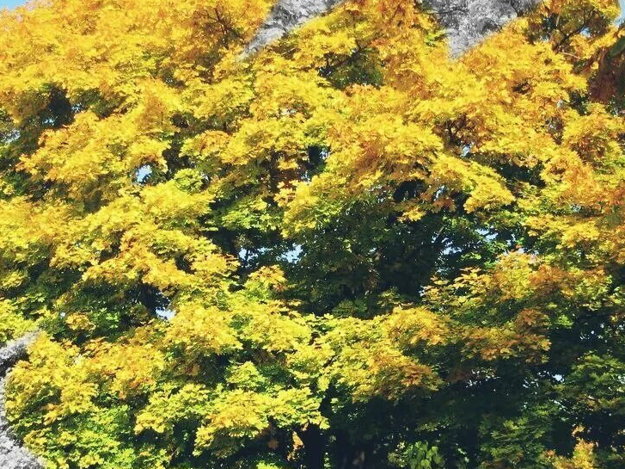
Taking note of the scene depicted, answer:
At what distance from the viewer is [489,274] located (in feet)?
44.3

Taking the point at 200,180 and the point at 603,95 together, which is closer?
the point at 603,95

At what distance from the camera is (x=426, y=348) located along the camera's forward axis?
12830 mm

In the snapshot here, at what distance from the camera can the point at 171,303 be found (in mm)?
14782

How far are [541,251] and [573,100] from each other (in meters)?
4.67

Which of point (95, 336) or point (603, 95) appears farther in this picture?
point (95, 336)

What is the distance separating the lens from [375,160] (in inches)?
531

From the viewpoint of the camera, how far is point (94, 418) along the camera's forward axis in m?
13.8

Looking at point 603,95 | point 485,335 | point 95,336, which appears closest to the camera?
point 603,95

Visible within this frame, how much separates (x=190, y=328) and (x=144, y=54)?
23.5 ft

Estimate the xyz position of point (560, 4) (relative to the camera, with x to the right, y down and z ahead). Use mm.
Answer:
(5527, -5092, 17257)

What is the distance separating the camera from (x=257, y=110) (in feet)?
49.3

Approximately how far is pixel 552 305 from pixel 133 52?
33.5 ft

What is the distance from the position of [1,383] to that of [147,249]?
4.27 metres

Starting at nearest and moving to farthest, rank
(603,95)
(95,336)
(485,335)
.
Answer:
(603,95) → (485,335) → (95,336)

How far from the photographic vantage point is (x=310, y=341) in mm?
14116

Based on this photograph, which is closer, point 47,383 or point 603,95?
point 603,95

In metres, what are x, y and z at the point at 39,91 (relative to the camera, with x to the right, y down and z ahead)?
(-6.21, -3.24, 17.27)

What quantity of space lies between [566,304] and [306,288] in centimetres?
507

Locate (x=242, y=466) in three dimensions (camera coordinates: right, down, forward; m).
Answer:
(-1.35, 4.44, 14.16)

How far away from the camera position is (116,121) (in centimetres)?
1529

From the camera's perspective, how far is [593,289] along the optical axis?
1348 cm

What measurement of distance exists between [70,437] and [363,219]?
6881 millimetres
